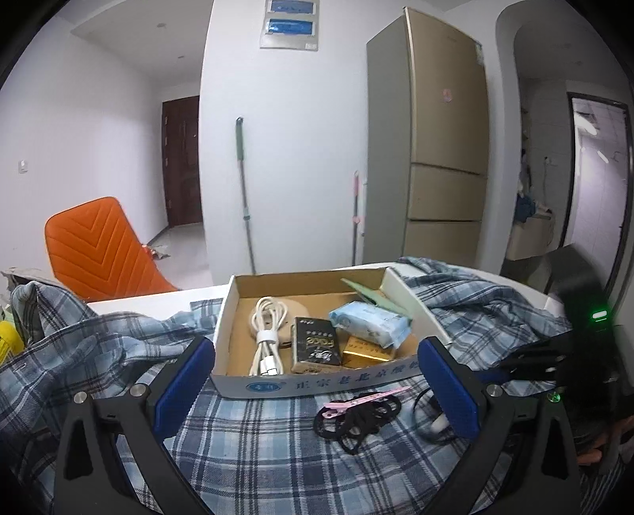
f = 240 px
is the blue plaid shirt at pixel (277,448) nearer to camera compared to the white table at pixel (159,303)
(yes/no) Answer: Yes
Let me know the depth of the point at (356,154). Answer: 1.303 m
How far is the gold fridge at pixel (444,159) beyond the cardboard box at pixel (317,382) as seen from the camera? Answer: 0.702 m
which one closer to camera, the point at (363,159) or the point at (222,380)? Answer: The point at (222,380)
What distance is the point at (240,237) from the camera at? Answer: 1.336 m
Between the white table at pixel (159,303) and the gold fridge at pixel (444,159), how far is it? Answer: 1.142 m
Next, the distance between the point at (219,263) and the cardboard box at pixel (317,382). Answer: 1.312 m
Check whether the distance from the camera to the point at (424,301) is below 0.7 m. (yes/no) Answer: Yes
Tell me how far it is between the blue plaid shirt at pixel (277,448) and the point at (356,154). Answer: 1.424 m
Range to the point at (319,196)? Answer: 1.359 m
